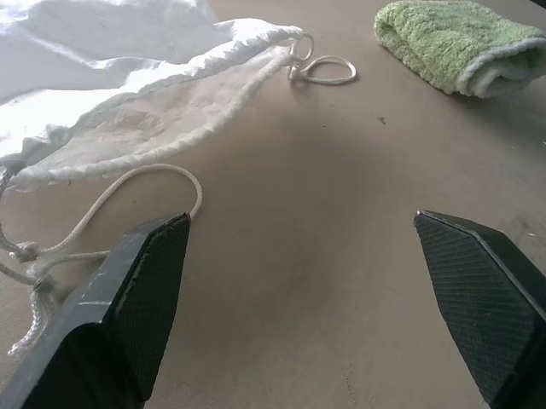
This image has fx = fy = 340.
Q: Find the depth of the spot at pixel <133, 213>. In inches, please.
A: 6.2 in
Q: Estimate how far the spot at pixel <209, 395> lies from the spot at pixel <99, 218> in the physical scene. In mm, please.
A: 90 mm
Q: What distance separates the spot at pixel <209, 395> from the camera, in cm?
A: 11.8 cm
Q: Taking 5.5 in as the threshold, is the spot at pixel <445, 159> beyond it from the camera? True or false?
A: True
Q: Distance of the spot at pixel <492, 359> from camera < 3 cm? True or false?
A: False
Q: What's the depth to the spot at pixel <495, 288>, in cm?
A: 6.7 cm
